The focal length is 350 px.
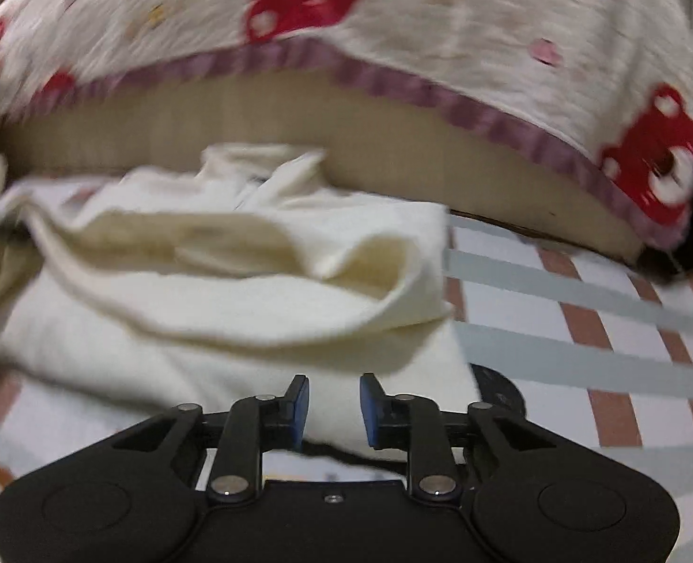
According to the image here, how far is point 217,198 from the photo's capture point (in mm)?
436

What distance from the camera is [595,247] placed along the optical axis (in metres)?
0.484

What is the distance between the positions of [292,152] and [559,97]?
0.389 meters

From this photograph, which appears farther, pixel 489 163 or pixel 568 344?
pixel 489 163

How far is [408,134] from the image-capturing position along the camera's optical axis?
1.501ft

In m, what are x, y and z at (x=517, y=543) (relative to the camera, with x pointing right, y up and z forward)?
(0.026, -0.039, 0.037)

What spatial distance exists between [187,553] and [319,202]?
1.502 ft

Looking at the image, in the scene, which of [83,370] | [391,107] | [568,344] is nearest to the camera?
[83,370]

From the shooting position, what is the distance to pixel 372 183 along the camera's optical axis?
1.696ft

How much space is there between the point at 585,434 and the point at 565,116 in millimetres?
372

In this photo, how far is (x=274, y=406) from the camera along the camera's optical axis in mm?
94

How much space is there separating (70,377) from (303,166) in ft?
1.263

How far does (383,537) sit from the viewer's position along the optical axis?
0.143ft

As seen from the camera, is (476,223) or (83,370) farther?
(476,223)

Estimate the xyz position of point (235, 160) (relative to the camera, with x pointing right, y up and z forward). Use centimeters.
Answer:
(-16.4, 18.3, 48.9)

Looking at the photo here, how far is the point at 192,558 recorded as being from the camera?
1.40 inches

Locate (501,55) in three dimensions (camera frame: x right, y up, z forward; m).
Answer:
(0.198, 0.289, 0.348)

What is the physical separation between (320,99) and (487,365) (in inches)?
15.71

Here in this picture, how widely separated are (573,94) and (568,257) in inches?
9.78

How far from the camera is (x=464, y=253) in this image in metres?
0.425

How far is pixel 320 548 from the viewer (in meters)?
0.041

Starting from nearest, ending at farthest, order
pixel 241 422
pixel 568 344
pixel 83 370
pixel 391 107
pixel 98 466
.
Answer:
pixel 98 466 < pixel 241 422 < pixel 83 370 < pixel 568 344 < pixel 391 107

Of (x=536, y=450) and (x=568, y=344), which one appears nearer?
(x=536, y=450)
